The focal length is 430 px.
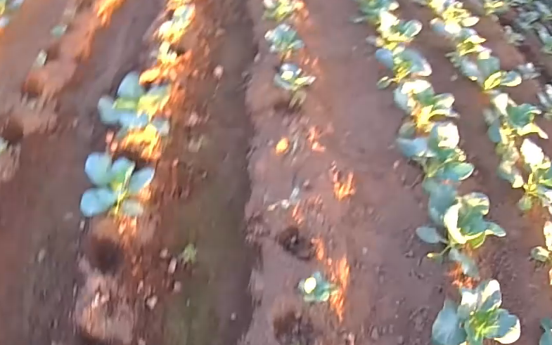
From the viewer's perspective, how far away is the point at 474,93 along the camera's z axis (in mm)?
2401

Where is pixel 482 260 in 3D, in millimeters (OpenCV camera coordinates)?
(939, 343, 1749)

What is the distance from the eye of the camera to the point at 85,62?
2.130 m

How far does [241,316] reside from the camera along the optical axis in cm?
145.0

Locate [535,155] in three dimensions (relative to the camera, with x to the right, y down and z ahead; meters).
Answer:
(1.272, -0.139, 1.823)

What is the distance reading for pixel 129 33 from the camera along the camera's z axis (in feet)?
7.575

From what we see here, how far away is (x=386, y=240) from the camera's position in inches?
69.19

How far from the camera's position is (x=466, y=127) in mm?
2405

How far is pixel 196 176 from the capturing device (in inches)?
73.00

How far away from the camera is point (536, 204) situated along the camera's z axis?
5.981 feet

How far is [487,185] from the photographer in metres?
2.100
